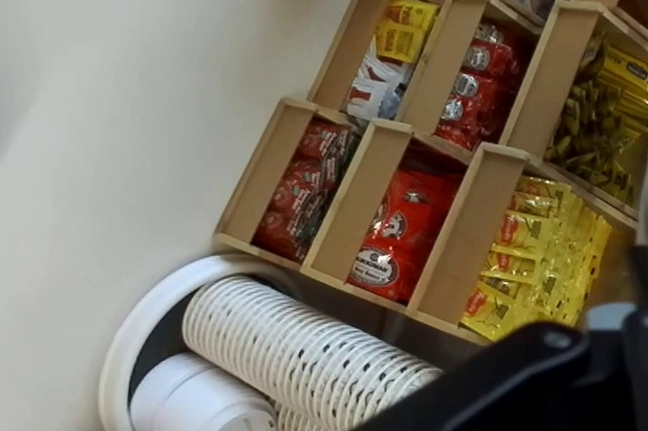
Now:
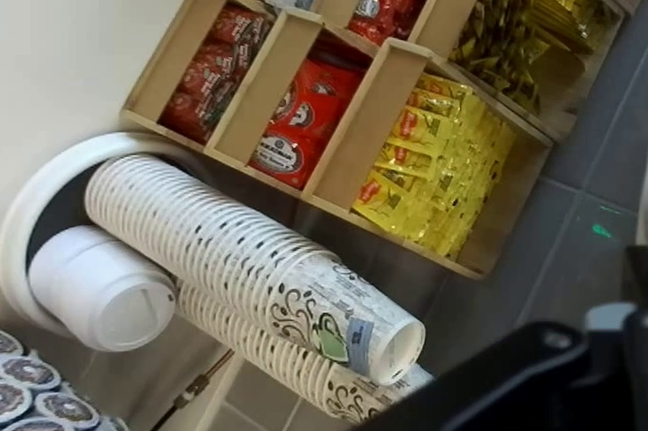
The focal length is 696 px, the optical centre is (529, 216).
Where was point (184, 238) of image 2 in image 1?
[287, 364]
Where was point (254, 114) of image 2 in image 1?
[348, 229]
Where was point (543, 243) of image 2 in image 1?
hidden
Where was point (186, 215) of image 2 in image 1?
[288, 338]
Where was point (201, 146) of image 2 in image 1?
[297, 265]
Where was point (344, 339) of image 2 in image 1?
out of view
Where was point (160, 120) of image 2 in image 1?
[252, 240]
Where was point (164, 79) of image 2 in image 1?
[255, 199]
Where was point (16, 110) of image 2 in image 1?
[118, 245]
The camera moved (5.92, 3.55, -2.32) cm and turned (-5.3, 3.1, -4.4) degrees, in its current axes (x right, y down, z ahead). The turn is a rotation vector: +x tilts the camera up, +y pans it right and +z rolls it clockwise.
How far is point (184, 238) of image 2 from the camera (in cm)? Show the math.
Same point in image 1: (287, 364)
Lens distortion: small
Corrected for the turn = (287, 364) rotated by (5.3, -3.1, 4.4) degrees = (239, 280)
Shift in x = 239 - 184 = 55 px
Pixels from centre = 239 - 529 = -290 px
Depth = (focal length * move right - pixels from centre * move ahead) / shift = (696 * 5.92 - (-290) * (-2.32)) / 55 = (4120.32 - 672.8) / 55 = 3447.52 / 55 = 62.7 cm
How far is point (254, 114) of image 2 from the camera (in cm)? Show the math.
Same point in image 1: (348, 229)
Lens distortion: small
Corrected for the turn = (348, 229) rotated by (5.3, -3.1, 4.4) degrees = (308, 149)
Shift in x = 308 - 254 = 54 px
Pixels from centre = 308 - 529 = -221 px
Depth = (focal length * move right - pixels from centre * move ahead) / shift = (696 * 5.92 - (-221) * (-2.32)) / 54 = (4120.32 - 512.72) / 54 = 3607.6 / 54 = 66.8 cm
